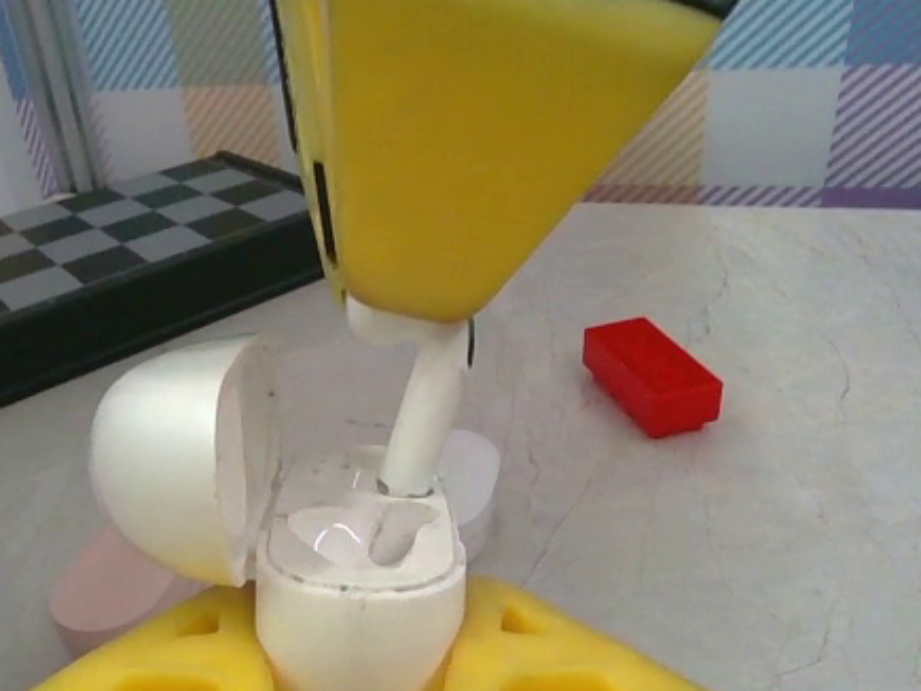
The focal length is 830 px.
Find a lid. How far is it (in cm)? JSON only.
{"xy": [185, 446], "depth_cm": 7.1}
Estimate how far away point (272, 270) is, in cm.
50.6
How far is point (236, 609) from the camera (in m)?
0.08
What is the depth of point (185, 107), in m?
0.75
